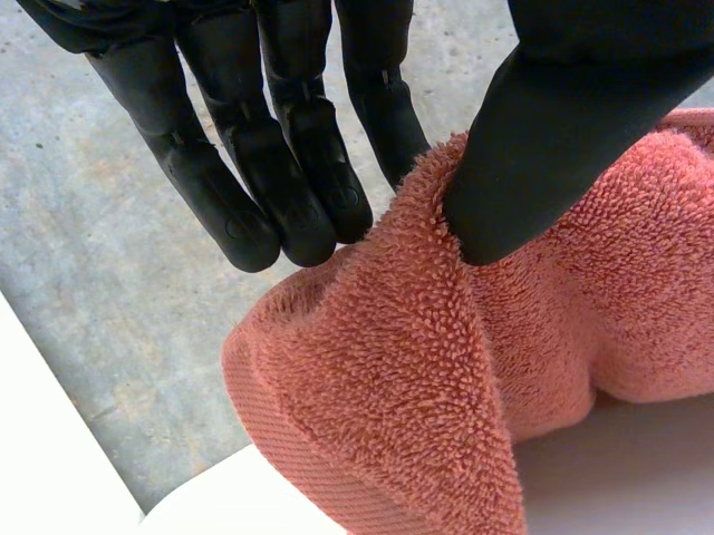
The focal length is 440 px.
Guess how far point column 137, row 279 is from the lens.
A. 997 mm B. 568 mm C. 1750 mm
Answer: B
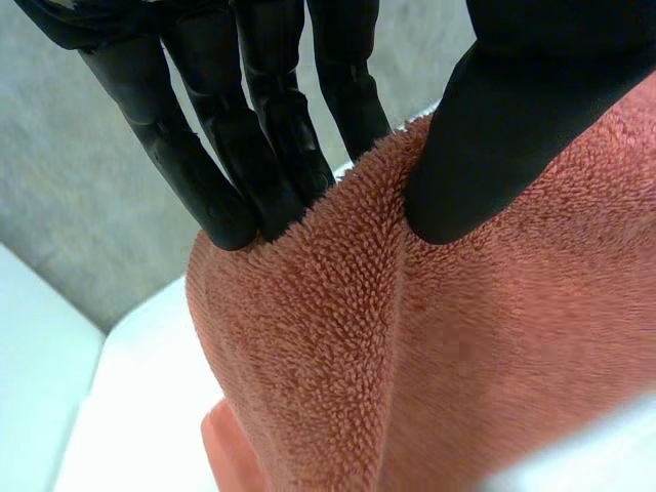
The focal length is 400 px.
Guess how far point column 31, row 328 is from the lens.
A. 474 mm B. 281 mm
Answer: A
